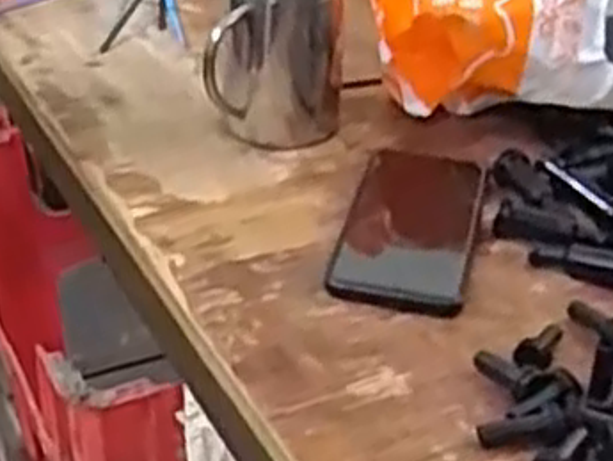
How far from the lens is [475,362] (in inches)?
23.53

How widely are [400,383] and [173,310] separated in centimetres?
12.7

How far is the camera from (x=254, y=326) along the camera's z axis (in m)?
0.617

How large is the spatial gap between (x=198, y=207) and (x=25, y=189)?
578mm

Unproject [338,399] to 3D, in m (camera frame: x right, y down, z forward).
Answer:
(0.015, 0.080, 0.574)

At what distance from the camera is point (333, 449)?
0.543m

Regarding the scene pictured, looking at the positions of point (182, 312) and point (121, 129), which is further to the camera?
point (121, 129)

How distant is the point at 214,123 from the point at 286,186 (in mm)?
80

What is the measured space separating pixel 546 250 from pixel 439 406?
13.6 centimetres

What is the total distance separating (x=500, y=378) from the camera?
0.579m

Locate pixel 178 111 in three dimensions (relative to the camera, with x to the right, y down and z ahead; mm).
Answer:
(-87, -81, 801)

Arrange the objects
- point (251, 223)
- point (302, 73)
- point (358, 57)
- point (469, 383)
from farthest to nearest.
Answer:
point (358, 57) > point (302, 73) > point (251, 223) > point (469, 383)

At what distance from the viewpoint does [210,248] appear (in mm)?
670

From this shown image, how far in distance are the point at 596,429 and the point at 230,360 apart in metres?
0.176

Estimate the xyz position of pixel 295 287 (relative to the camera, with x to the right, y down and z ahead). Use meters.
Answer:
(-0.006, 0.031, 0.645)

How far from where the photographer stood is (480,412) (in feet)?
1.867

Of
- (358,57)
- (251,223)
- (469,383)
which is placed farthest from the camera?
(358,57)

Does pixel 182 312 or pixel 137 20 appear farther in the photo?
pixel 137 20

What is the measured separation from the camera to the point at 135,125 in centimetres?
79.0

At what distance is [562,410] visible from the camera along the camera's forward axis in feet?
1.824

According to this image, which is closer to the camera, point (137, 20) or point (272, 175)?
point (272, 175)

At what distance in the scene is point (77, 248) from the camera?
1319 millimetres

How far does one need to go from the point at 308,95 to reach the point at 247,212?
12.3cm
